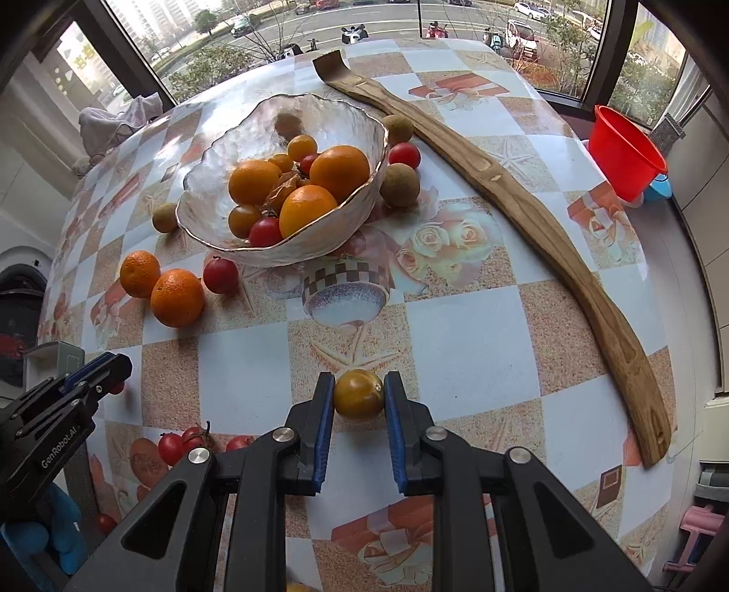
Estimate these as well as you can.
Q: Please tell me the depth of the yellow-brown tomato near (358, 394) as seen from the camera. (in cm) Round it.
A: approx. 11 centimetres
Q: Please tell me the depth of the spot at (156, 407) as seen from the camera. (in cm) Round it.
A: approx. 15 centimetres
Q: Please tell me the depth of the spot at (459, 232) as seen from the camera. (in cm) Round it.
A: approx. 15 centimetres
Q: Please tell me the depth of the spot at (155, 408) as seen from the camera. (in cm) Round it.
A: approx. 15 centimetres
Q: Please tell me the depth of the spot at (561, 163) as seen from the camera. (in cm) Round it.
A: approx. 15 centimetres
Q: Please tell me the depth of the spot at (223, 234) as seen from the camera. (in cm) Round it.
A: approx. 16 centimetres
